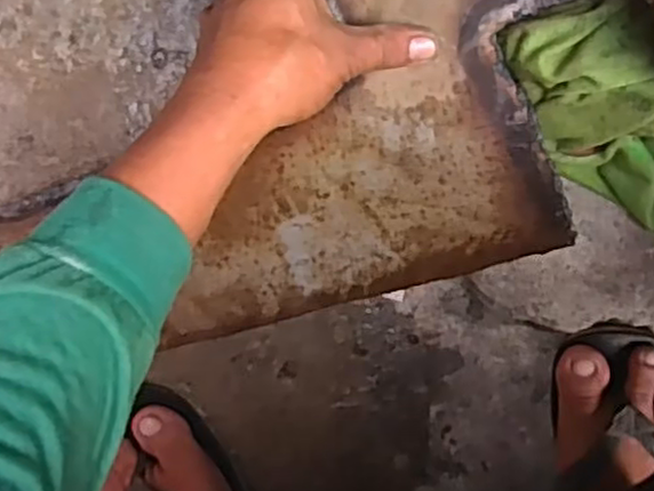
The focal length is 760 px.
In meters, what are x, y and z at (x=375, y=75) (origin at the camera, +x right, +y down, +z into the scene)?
(0.028, -0.097, 0.423)

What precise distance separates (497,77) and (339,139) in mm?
101

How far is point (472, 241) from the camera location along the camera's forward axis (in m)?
0.450

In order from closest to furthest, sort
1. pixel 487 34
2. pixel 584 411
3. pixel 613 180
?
1. pixel 487 34
2. pixel 613 180
3. pixel 584 411

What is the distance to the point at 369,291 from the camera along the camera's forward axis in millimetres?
489

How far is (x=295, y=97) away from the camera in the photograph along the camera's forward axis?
0.359 m

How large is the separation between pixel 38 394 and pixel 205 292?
236 millimetres

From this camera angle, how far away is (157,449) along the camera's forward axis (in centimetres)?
57.3

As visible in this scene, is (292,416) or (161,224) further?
(292,416)

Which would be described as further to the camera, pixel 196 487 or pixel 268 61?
pixel 196 487

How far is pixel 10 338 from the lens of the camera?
292 millimetres

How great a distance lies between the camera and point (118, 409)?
31.9 centimetres

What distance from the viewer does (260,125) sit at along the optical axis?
0.350 metres

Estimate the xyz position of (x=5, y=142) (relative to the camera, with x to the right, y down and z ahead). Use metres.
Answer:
(-0.233, -0.077, 0.560)

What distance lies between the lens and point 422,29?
39.6 centimetres

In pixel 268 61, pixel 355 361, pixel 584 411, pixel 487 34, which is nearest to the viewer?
pixel 268 61

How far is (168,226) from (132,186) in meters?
0.023

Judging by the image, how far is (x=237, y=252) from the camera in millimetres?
505

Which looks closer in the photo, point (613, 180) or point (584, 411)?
point (613, 180)

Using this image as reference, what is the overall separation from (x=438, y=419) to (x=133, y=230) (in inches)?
12.52

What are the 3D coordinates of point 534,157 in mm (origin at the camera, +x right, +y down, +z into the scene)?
(116, -50, 415)

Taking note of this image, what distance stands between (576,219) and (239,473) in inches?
12.20

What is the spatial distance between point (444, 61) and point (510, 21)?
42 mm
